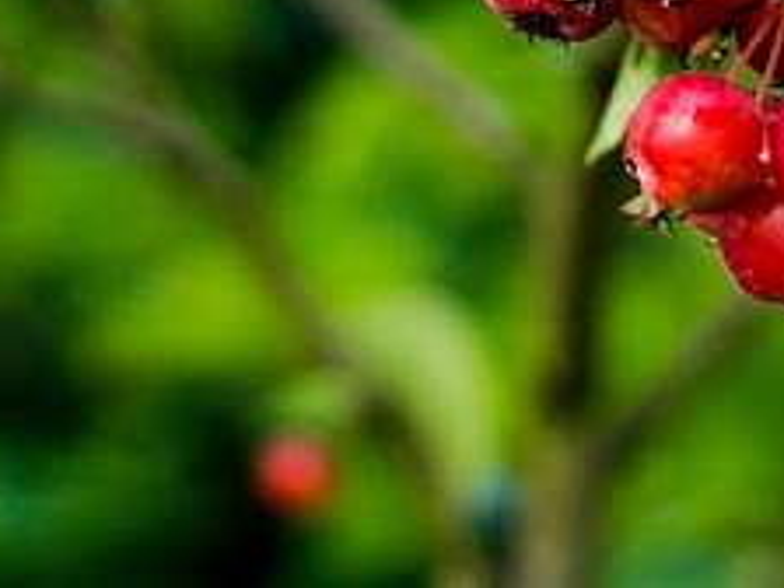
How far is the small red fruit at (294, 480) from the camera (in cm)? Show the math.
Edge pixels: (294, 434), (294, 516)
Real size ≈ 2.1 cm
Apparent size = 516 - 434 = 82 px
Focal length ≈ 5560 px
Depth = focal length * real size / apparent size = 5560 * 2.1 / 82 = 142.4 cm
